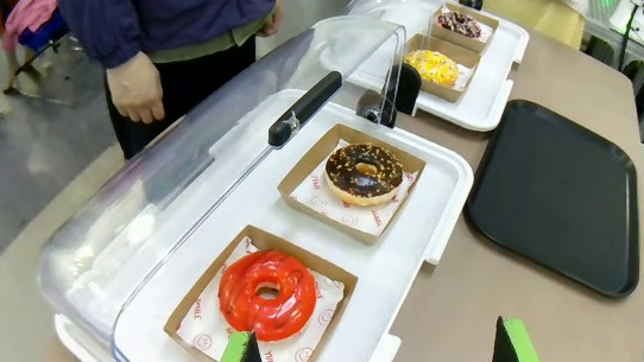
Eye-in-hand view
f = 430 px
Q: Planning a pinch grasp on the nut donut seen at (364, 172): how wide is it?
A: 0.092m.
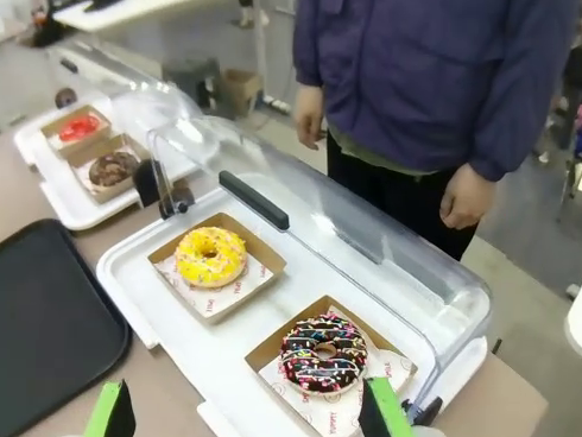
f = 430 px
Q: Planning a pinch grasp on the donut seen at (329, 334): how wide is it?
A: 0.093m.
